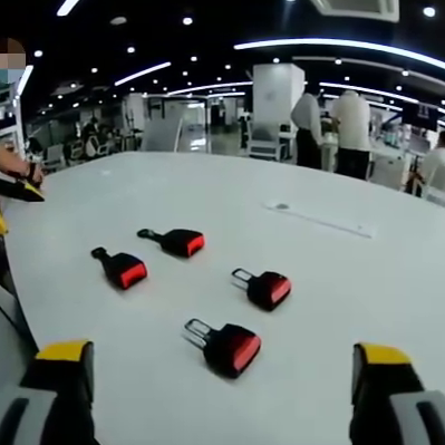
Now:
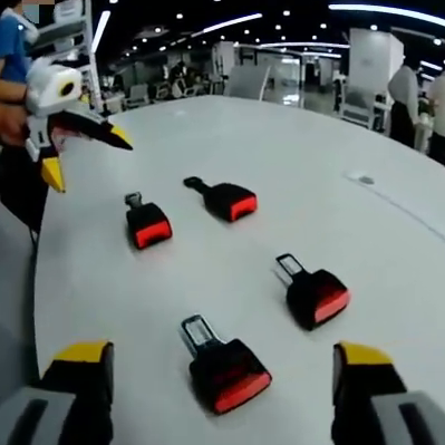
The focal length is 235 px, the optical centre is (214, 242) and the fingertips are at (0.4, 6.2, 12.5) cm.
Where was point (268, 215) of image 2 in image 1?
[213, 248]
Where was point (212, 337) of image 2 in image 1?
[209, 328]
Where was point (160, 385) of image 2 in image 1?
[182, 372]
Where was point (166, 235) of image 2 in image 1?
[143, 275]
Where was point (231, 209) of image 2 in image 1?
[187, 247]
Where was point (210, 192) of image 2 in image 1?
[163, 238]
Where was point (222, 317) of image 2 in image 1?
[207, 316]
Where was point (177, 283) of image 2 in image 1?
[165, 305]
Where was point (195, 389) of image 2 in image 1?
[209, 366]
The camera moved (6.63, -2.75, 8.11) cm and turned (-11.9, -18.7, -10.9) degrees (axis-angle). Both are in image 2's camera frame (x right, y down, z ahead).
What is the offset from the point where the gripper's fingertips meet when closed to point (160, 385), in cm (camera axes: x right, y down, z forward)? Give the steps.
In image 1: (182, 372)
Lens distortion: large, but it has little effect on this depth
Corrected for the turn = (182, 372) rotated by (11.9, 18.7, 10.9) degrees = (241, 313)
Shift in x = 241 - 160 = 81 px
Pixels from centre = 241 - 214 = 27 px
Depth = (focal length · move right - pixels from centre · move ahead) / shift = (235 · 6.63 - 27 · 8.11) / 81 = (1558.05 - 218.97) / 81 = 1339.08 / 81 = 16.5 cm
Right of the camera ≈ -4.5 cm
Down from the camera ≈ 11.9 cm
From the fingertips = (right, down, depth) - fingertips = (-4.5, 11.9, 16.5) - (0.4, 6.2, 12.5) = (-4.9, 5.7, 4.0) cm
Is that point where the fingertips would close? no
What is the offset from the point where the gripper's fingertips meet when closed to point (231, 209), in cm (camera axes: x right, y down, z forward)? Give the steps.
In image 1: (187, 247)
Lens distortion: small
Corrected for the turn = (187, 247) rotated by (11.9, 18.7, 10.9) degrees = (269, 199)
Shift in x = 269 - 231 = 38 px
Pixels from centre = 269 - 214 = 55 px
Depth = (focal length · move right - pixels from centre · move ahead) / shift = (235 · 6.63 - 55 · 8.11) / 38 = (1558.05 - 446.05) / 38 = 1112 / 38 = 29.3 cm
Right of the camera = (x - centre x) · depth / focal length = (231 - 214) · 29.3 / 235 = 2.1 cm
Down from the camera = (y - centre y) · depth / focal length = (209 - 242) · 29.3 / 235 = -4.1 cm
From the fingertips = (right, down, depth) - fingertips = (2.1, -4.1, 29.3) - (0.4, 6.2, 12.5) = (1.7, -10.3, 16.8) cm
Is that point where the fingertips would close? no
